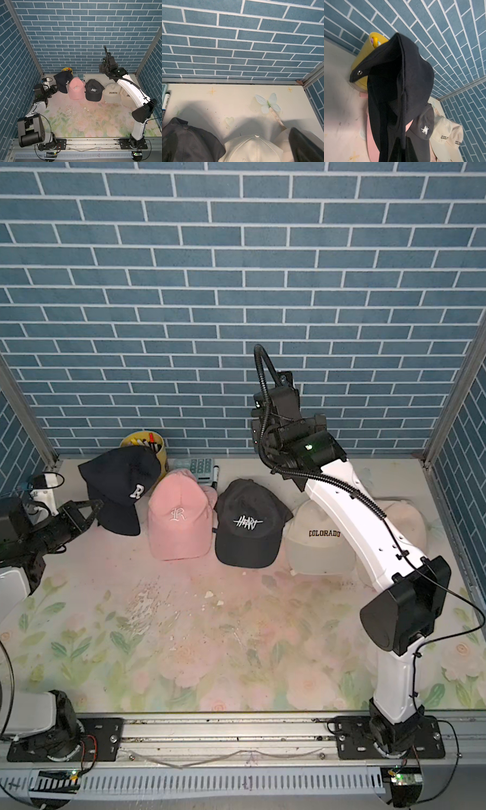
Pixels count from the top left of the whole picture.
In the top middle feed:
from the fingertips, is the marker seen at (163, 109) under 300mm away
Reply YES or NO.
NO

